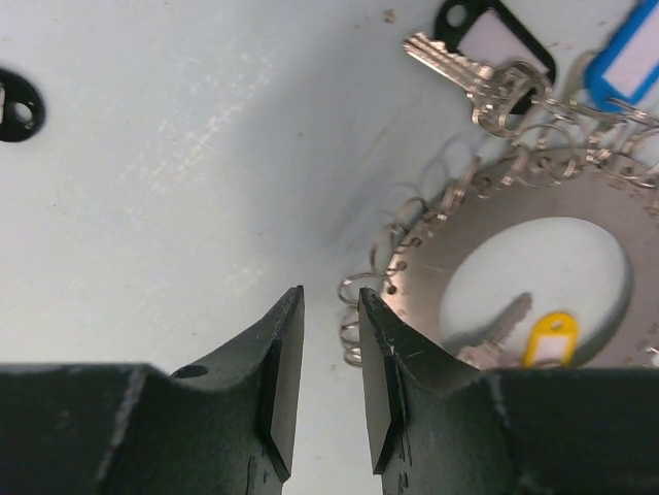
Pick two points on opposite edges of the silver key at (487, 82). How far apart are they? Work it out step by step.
Actual size ≈ 5.0 cm
Edge pixels: (418, 33), (532, 114)
Apparent size = √((532 - 418)² + (114 - 33)²) = 140 px
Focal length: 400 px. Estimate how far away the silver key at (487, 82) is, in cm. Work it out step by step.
Distance from the camera = focal length × actual size / apparent size = 400 × 5.0 / 140 = 14.3 cm
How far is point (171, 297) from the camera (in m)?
0.17
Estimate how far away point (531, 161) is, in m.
0.15
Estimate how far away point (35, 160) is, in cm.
13.9
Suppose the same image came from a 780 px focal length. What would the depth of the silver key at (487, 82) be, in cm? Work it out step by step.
Distance from the camera = focal length × actual size / apparent size = 780 × 5.0 / 140 = 27.9 cm
